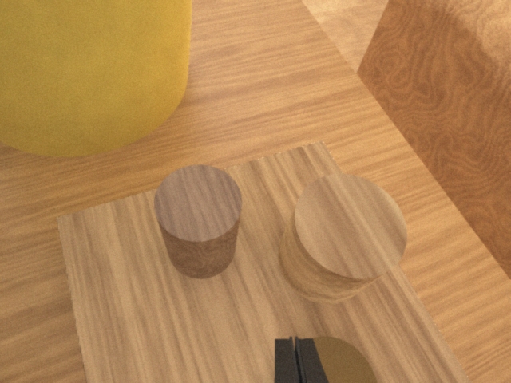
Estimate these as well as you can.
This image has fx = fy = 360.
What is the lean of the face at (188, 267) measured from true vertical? 0 degrees
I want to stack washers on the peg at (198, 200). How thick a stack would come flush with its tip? 5 centimetres
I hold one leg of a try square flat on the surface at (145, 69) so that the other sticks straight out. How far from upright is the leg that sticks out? 86 degrees
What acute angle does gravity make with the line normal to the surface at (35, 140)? 84 degrees
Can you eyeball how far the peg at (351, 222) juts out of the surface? 5 centimetres
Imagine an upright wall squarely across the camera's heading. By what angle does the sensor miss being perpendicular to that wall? 30 degrees
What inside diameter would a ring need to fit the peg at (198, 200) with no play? 4 centimetres
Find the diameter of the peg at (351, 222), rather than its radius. 5 centimetres
